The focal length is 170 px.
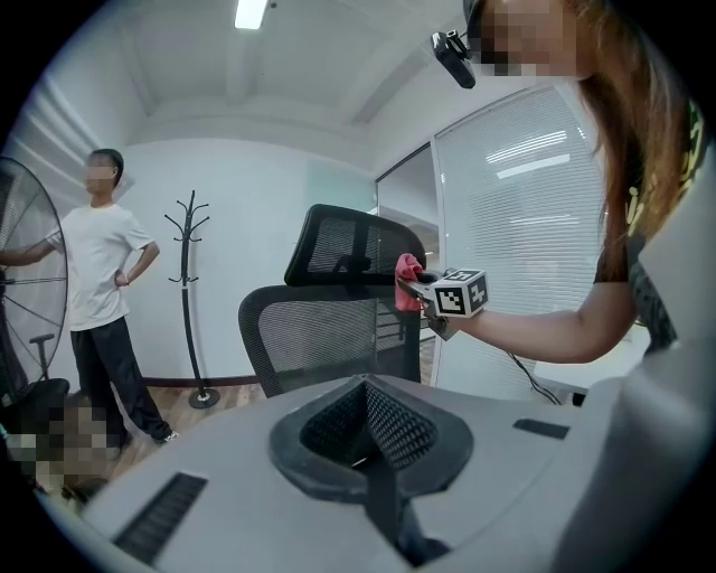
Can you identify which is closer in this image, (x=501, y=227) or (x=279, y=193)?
(x=501, y=227)

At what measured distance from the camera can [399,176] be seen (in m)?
1.628

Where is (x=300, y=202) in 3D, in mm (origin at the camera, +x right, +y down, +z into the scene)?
(-591, -868, 1551)

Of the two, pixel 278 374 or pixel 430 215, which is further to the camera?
pixel 430 215

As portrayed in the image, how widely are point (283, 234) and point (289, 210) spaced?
24.7 cm

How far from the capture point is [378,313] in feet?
1.634

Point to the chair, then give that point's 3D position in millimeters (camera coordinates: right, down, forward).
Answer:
[323,323], at (-87, 90, 409)

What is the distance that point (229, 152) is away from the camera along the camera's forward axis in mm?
1172

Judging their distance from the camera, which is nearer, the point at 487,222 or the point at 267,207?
the point at 487,222

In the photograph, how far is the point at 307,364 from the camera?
373 mm

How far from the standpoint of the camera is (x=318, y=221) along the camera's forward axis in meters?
0.301

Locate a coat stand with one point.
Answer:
(186, 304)

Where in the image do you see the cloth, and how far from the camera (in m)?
[404, 300], 0.414 m

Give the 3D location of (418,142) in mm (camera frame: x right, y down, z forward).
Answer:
(581, -1407, 1288)

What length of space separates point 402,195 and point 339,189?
69.6cm

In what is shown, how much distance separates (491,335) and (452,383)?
1.213 meters

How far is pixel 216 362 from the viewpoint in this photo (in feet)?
4.109

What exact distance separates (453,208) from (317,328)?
1.293m

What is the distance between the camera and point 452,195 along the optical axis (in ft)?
3.630

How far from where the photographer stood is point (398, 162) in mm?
1561
